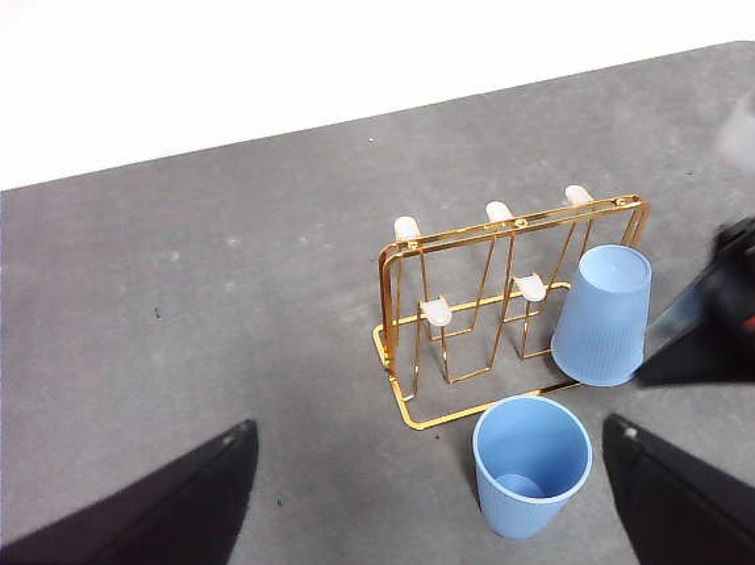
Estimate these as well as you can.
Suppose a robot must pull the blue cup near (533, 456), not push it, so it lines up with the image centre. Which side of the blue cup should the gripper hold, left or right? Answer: left
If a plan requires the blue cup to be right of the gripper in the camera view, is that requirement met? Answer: yes
